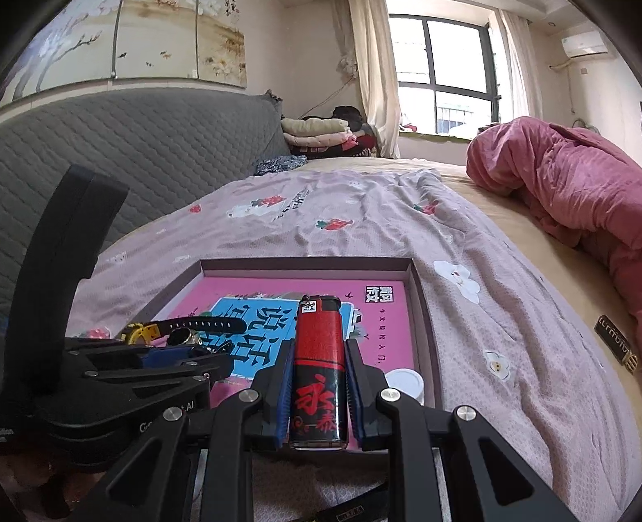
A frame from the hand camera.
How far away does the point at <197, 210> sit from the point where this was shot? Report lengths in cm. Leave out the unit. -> 69.7
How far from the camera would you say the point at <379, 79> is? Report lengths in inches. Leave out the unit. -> 80.5
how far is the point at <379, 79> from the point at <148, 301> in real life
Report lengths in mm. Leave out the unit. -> 2733
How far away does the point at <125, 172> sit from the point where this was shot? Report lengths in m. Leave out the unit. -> 0.611
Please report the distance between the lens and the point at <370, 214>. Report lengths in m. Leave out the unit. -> 0.524
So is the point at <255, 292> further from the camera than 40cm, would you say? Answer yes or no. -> No
